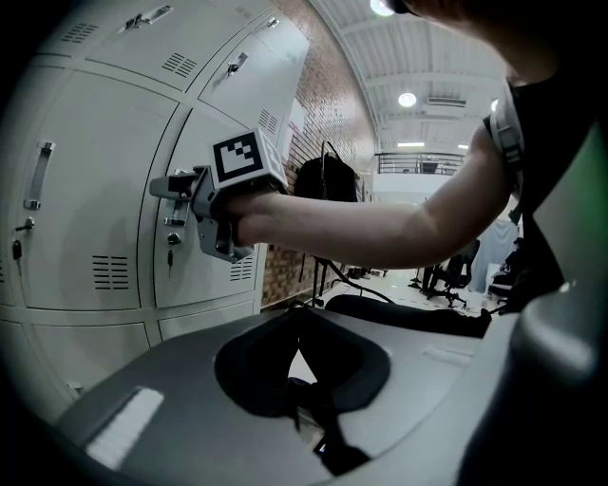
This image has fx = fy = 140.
Camera distance of the spot at x=224, y=139? [centimetres]
Answer: about 11.7 cm
Tell me the distance from the viewpoint to the spot at x=414, y=252. [centimetres]
Answer: about 13.3 cm
Straight-line distance, the spot at x=386, y=251 to the spot at x=414, y=252? [centimetres]
Answer: about 3.4 cm
